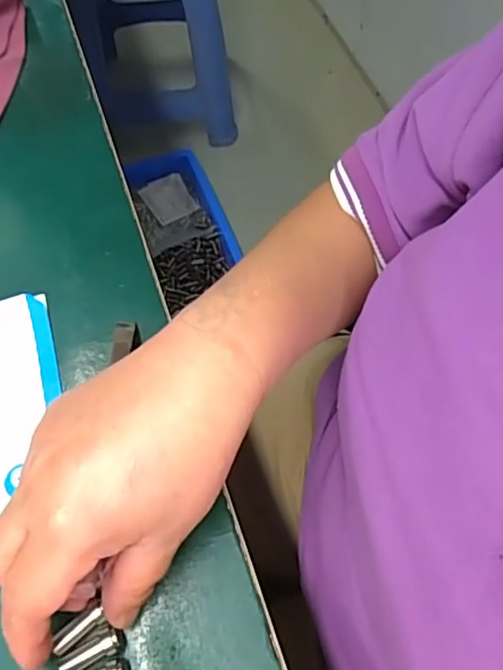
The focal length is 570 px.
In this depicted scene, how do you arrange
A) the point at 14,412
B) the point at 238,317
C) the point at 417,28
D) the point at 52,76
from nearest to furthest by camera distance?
the point at 238,317 → the point at 14,412 → the point at 52,76 → the point at 417,28

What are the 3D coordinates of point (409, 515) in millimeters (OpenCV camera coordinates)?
(61, 70, 224)

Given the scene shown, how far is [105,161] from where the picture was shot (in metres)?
0.362

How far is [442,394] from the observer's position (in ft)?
0.717

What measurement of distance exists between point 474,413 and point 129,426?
126mm

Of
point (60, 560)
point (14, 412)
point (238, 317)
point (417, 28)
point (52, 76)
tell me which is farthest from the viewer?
point (417, 28)

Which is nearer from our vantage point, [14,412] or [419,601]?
[419,601]

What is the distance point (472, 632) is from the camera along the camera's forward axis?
7.79 inches

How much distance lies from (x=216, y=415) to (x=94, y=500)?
0.052 metres

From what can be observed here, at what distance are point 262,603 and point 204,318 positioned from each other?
0.426 ft

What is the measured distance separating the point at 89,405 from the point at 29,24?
352 mm

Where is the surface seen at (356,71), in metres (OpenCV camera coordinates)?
(0.276, -0.696, 1.463)

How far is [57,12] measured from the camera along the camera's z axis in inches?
16.80

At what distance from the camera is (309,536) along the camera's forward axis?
0.401 metres

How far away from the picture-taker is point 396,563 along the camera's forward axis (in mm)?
229

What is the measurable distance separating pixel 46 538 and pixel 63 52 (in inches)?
14.04

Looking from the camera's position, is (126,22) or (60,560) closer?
(60,560)

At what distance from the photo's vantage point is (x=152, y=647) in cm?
24.7

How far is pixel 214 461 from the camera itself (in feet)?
0.708

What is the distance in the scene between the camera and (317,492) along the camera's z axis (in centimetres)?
39.2

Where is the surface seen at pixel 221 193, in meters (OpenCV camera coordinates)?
(-0.085, -0.398, 1.566)

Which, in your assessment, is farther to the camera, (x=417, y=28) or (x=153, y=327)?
(x=417, y=28)

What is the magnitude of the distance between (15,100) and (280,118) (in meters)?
1.179
